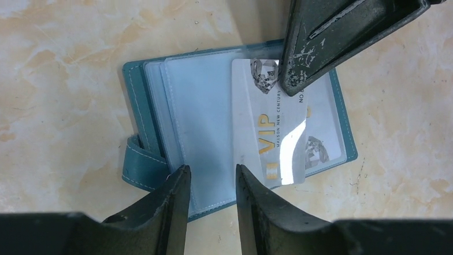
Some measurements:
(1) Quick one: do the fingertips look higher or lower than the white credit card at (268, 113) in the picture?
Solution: The fingertips are lower in the picture.
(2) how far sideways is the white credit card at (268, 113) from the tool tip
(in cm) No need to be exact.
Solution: Best guess: 4 centimetres to the right.
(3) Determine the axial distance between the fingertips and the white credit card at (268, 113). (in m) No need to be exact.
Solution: The white credit card at (268, 113): 0.04 metres.
